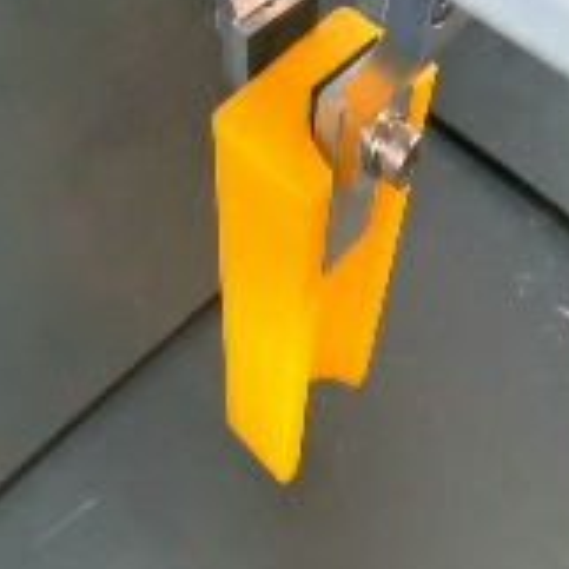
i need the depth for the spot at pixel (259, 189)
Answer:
4.7 in
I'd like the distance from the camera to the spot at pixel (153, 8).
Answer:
10.7 in
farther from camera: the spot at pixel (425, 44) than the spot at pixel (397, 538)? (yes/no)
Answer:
no
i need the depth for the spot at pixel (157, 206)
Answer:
10.8 in
